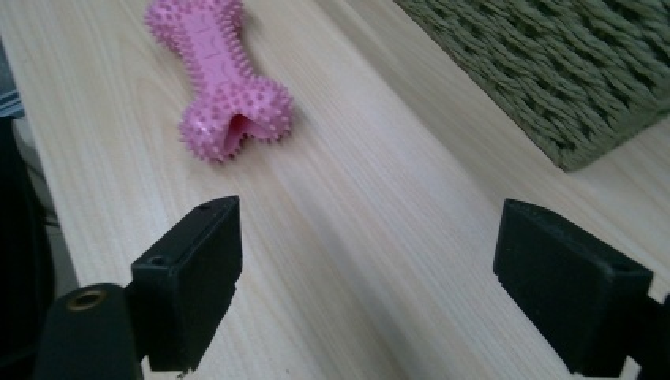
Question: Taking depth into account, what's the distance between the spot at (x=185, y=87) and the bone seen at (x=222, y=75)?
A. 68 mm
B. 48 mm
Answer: B.

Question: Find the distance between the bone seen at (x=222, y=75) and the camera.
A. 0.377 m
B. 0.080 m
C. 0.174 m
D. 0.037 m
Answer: C.

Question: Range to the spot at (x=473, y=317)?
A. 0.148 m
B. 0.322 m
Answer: A.

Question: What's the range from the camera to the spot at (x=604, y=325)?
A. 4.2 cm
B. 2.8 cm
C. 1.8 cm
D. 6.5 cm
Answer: D.

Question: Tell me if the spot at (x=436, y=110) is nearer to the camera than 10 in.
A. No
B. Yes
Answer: B.

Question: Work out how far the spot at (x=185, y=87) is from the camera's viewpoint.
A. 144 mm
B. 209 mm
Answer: B.

